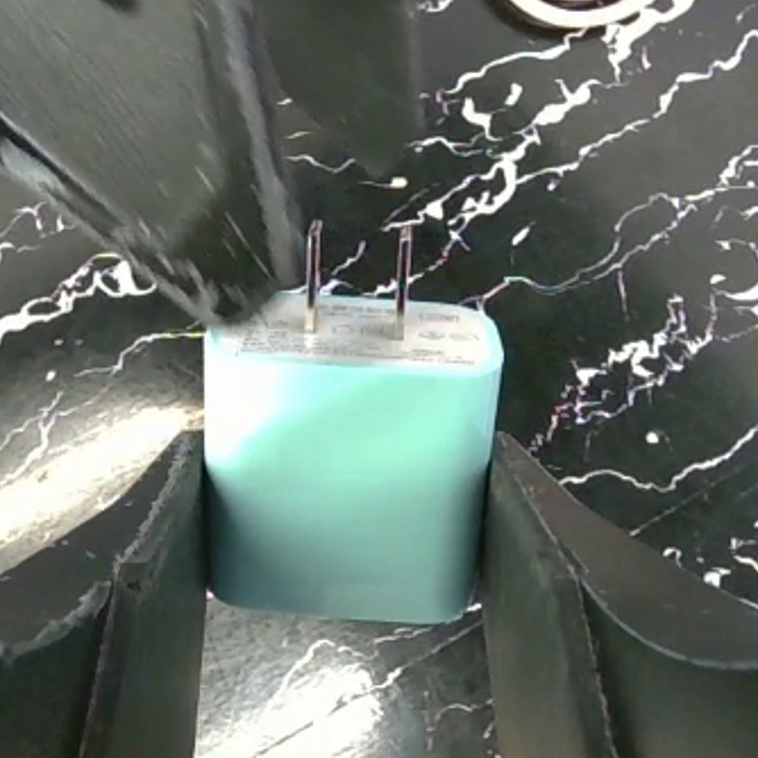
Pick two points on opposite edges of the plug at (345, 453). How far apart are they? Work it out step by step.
Physical size ~ 4.6 cm
Edges: (334, 615), (357, 298)
Size in the image = sqrt((357 - 334)**2 + (615 - 298)**2) = 318 px
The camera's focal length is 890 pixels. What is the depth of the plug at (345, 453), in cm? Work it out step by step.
Depth = focal length * physical size / size in the image = 890 * 4.6 / 318 = 12.9 cm
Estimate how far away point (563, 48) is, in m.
0.412
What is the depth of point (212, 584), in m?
0.130
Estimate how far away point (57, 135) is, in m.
0.092
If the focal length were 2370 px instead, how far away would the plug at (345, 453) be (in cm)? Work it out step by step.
Depth = focal length * physical size / size in the image = 2370 * 4.6 / 318 = 34.3 cm
